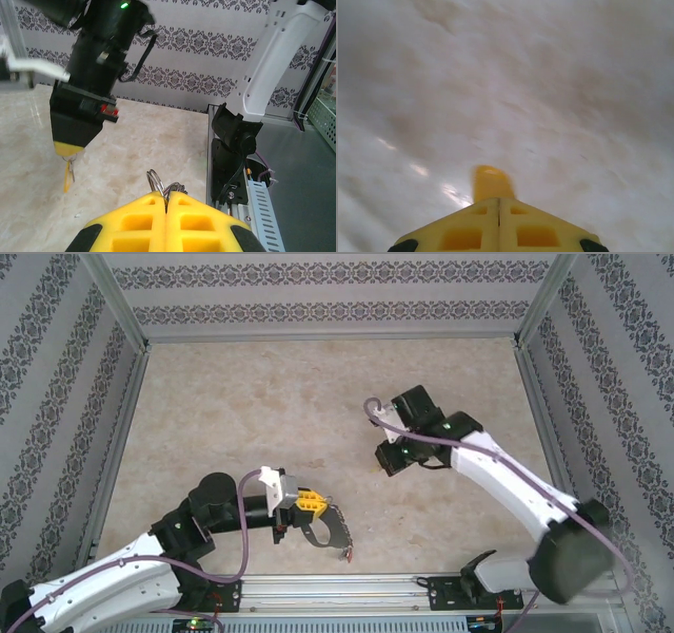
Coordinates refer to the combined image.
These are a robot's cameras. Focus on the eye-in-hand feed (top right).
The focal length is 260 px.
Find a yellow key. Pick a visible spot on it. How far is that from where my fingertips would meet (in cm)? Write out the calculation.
Where the fingertips would meet: pixel (500, 211), depth: about 9.3 cm
Yellow key: pixel (488, 184), depth: about 23.4 cm
Forward = object depth - fingertip depth = 23.4 - 9.3 = 14.1 cm
Right of the fingertips: about -0.9 cm
Down from the fingertips: about 2.9 cm
Straight-line distance = sqrt(forward^2 + right^2 + down^2) = sqrt(14.1^2 + (-0.9)^2 + 2.9^2) = 14.4 cm
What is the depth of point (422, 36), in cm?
24.9
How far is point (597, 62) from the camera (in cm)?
21.9
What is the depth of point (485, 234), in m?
0.067
